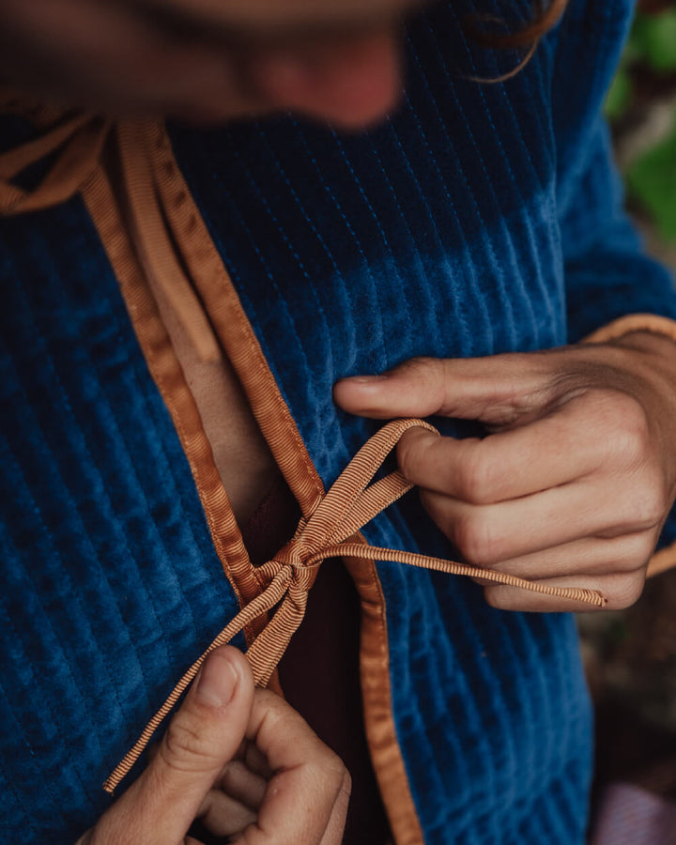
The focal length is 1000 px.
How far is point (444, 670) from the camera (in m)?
0.360
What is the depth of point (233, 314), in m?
0.277
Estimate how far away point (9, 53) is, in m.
0.181
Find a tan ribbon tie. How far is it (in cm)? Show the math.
Pixel: (306, 566)
Edges: (103, 784), (434, 431)
Span in the image = sqrt((434 - 103)^2 + (784 - 431)^2) = 484 px
Physical span ≈ 14.5 cm
Depth = focal length * physical span / span in the image = 1000 * 14.5 / 484 = 30.0 cm
